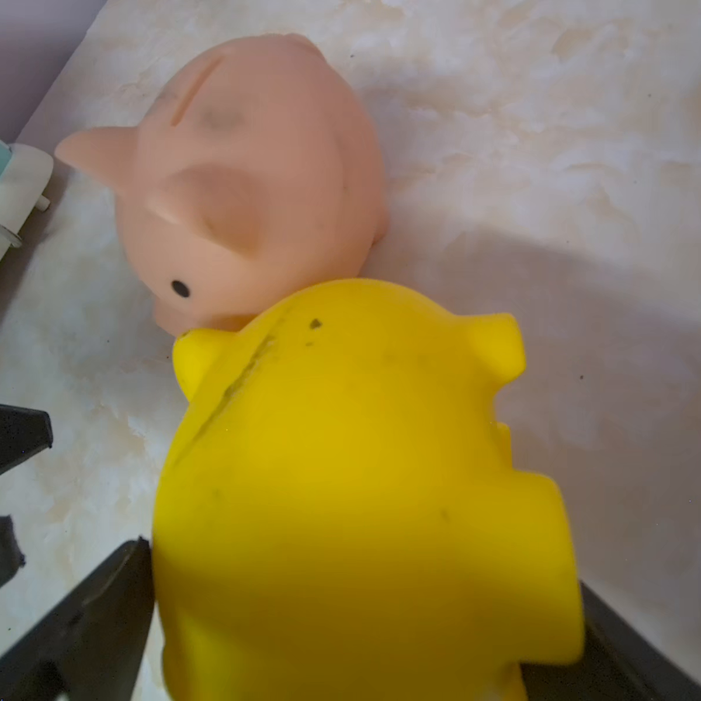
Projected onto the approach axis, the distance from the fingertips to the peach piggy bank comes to 0.08 metres.
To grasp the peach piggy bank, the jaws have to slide left.
